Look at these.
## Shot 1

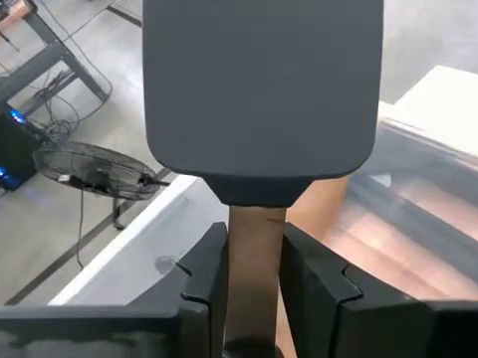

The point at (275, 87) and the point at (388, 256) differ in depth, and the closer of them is the point at (275, 87).
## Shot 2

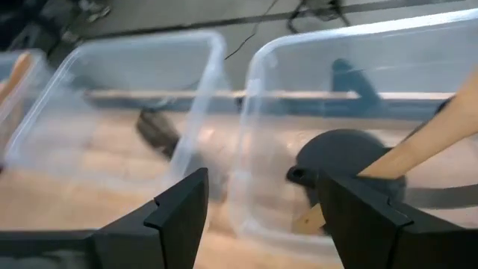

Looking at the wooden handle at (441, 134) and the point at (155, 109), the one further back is the point at (155, 109).
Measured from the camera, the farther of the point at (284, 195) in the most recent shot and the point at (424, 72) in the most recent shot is the point at (284, 195) in the most recent shot.
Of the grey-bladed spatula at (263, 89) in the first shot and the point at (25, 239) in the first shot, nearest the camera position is the grey-bladed spatula at (263, 89) in the first shot.
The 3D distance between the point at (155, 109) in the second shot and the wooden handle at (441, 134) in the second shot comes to 16.7 inches.
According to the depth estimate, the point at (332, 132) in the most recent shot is 12.9 inches from the camera.
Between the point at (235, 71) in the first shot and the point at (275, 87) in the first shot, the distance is 0.4 inches.
